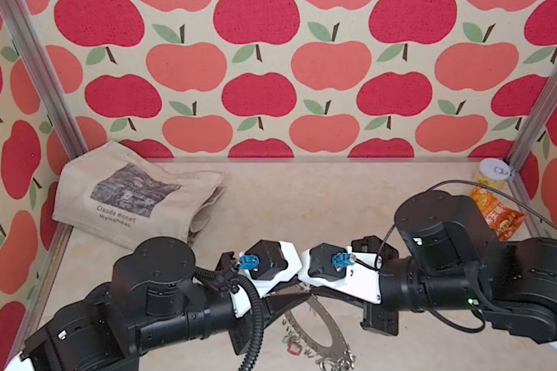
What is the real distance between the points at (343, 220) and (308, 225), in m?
0.086
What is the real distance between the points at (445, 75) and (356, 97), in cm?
21.5
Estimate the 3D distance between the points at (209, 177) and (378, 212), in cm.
43.6
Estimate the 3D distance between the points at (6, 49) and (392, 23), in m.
0.835
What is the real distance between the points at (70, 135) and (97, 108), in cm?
11.1
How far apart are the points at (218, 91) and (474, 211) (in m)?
0.842
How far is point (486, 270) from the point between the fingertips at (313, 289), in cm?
22.3
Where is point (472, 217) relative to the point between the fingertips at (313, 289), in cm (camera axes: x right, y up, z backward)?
12.1, 9.6, 18.0
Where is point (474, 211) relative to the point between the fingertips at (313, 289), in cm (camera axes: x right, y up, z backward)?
12.4, 10.2, 17.5
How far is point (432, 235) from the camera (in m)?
0.393
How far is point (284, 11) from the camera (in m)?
0.980
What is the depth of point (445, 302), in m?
0.441
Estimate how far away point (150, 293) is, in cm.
40.1
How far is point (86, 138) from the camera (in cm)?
123.8
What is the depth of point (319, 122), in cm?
118.7
